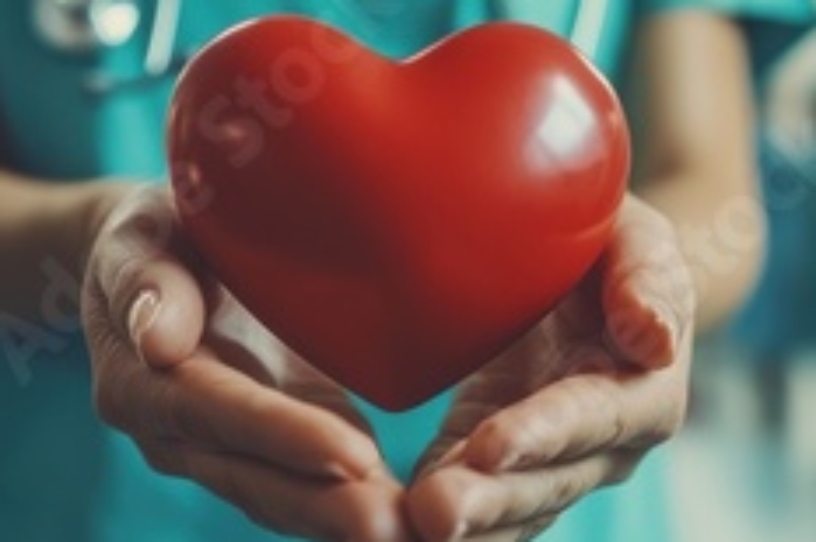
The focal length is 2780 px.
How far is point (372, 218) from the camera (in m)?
0.837
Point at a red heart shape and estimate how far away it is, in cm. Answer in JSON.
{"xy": [397, 190], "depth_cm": 83.9}
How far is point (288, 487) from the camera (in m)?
0.780
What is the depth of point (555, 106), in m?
0.860
